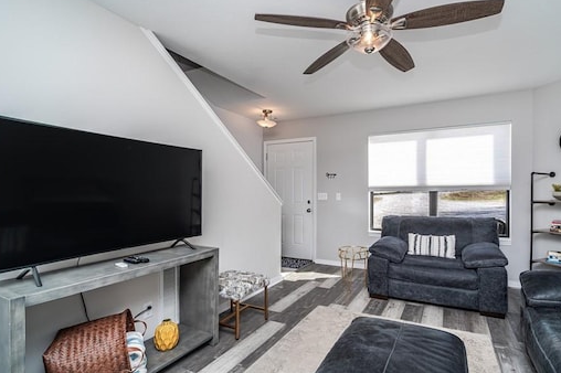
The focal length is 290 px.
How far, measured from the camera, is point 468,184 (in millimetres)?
3771

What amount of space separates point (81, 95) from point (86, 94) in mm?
36

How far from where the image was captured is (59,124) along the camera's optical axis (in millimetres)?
1957

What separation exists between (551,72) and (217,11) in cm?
353

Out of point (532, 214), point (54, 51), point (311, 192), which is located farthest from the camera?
point (311, 192)

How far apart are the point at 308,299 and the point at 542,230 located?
9.50 ft

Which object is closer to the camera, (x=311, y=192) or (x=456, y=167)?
(x=456, y=167)

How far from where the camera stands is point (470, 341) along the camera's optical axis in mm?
2258

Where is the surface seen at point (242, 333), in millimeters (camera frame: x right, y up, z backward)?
(-323, -1317, -2594)

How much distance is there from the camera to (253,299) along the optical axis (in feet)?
11.2

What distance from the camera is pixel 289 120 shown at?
5335 mm

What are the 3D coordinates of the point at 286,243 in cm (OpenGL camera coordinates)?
(14, -107, -537)

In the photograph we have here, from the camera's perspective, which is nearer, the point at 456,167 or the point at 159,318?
the point at 159,318

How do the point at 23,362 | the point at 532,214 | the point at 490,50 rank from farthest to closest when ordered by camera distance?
the point at 532,214, the point at 490,50, the point at 23,362

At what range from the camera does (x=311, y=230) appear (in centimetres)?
509

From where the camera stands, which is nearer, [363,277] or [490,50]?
[490,50]

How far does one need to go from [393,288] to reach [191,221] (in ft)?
7.73

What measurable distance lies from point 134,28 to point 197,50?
55 cm

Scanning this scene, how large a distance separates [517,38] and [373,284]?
9.10ft

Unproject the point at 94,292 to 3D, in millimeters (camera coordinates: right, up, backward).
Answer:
(-1284, -747, -2140)

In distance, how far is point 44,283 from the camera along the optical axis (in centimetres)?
162

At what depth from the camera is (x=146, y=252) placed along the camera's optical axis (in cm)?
240

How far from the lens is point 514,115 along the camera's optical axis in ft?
11.4
